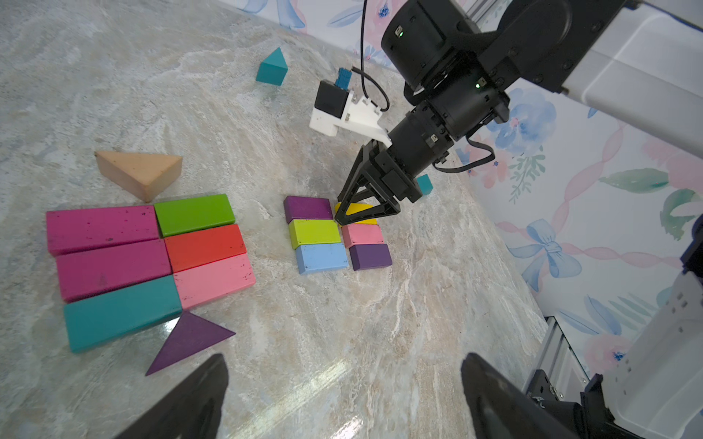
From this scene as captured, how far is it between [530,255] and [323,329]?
621 millimetres

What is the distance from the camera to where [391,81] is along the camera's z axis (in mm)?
620

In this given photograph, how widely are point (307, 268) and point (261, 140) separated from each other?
0.168 m

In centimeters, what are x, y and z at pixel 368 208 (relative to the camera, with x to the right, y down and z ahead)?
(2.7, -1.7, 30.8)

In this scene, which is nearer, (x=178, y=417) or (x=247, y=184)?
(x=178, y=417)

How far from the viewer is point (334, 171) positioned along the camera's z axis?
1.223 ft

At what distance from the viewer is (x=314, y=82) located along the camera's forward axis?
432 mm

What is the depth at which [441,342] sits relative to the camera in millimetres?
360

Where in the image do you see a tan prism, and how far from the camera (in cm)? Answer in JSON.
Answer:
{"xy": [140, 171], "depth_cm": 19.9}

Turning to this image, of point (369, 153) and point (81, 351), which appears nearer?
point (81, 351)

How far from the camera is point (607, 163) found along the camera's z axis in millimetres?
512

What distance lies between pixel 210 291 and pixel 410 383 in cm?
25.2

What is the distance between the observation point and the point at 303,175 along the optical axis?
0.336 meters

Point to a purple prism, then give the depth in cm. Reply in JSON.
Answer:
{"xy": [186, 340], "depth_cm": 17.4}

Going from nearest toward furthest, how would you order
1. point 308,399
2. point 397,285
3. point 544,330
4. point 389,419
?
point 308,399 → point 389,419 → point 397,285 → point 544,330

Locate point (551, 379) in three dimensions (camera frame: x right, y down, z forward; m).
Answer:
(0.416, 0.294, 0.495)

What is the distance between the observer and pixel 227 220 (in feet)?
0.782

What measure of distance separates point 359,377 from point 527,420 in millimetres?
236

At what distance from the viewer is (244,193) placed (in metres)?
0.276
